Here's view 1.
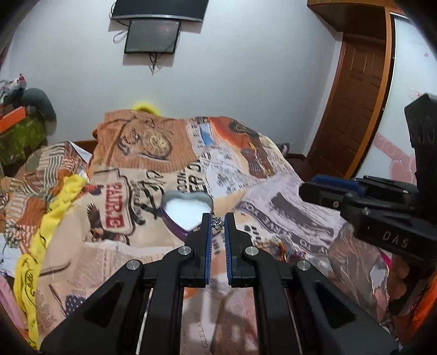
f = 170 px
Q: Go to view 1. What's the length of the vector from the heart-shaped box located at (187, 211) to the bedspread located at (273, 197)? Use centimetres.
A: About 19.8 centimeters.
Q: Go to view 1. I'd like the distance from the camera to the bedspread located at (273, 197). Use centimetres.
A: About 37.2 centimeters.
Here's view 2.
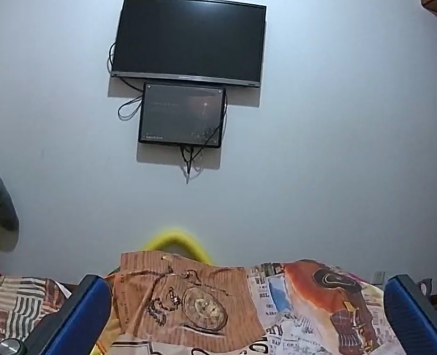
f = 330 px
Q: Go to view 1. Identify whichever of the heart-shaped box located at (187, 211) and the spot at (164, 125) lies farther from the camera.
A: The spot at (164, 125).
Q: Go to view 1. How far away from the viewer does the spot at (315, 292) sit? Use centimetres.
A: About 4.7 centimeters.
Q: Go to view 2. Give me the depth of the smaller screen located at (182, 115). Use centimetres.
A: About 151.6 centimeters.
